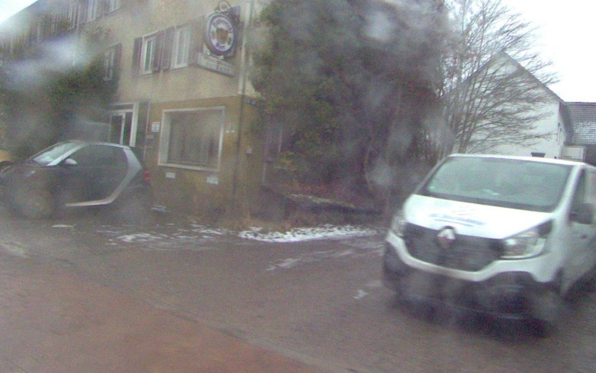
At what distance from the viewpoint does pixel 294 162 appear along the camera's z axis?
11.5m

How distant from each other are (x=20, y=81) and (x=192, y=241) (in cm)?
1064

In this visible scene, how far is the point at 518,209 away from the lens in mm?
4451

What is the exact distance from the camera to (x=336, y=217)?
10703 millimetres

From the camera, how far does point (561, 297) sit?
4.50 m

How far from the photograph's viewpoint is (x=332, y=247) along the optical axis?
28.9ft

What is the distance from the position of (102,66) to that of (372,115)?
9.23m

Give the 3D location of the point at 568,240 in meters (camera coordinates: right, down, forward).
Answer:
(2.86, 0.55, 4.43)

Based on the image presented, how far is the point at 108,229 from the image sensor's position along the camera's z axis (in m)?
8.27

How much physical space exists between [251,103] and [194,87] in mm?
2538

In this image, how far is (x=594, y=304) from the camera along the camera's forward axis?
5.99 m

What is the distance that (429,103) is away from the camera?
1301 cm

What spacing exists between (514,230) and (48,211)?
8.03 meters

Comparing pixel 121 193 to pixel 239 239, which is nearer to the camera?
pixel 239 239

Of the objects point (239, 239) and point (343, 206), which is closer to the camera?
point (239, 239)

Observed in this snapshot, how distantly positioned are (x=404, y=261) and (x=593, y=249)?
129 inches

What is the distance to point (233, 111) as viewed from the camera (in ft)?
35.8

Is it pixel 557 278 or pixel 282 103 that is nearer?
pixel 557 278

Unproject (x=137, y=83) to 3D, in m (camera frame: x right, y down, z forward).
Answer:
(-5.29, -3.28, 15.07)

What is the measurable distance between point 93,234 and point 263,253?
2.87 m

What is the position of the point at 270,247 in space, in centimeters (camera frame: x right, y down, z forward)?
(-49, 108, 813)

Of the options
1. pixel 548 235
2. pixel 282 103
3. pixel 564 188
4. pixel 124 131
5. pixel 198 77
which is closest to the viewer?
pixel 548 235

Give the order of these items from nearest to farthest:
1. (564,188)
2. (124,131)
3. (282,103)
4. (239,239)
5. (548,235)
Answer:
(548,235) → (564,188) → (239,239) → (282,103) → (124,131)
